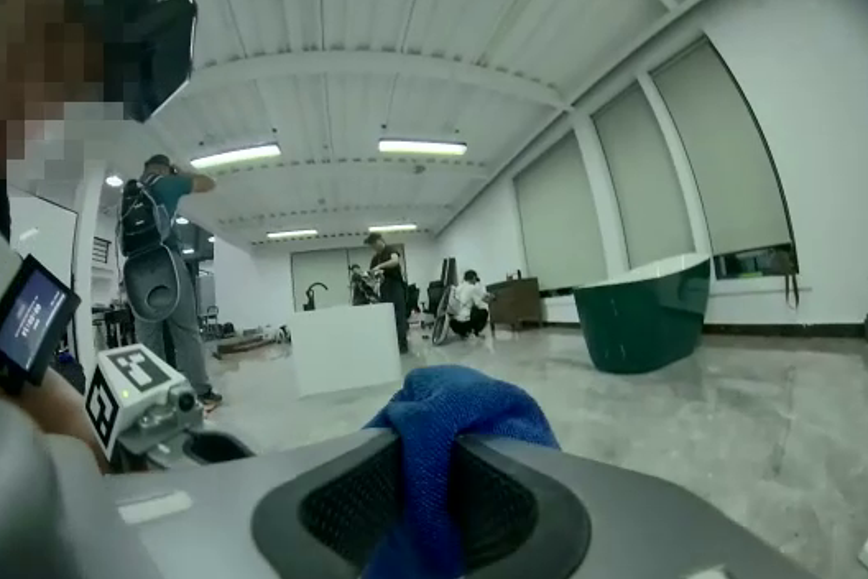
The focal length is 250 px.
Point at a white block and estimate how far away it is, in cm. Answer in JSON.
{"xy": [347, 347], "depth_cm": 165.2}
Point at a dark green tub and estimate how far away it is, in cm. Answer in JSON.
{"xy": [650, 314], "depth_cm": 102.7}
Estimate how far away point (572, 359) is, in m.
1.65
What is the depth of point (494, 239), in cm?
453.5
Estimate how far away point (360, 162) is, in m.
3.45
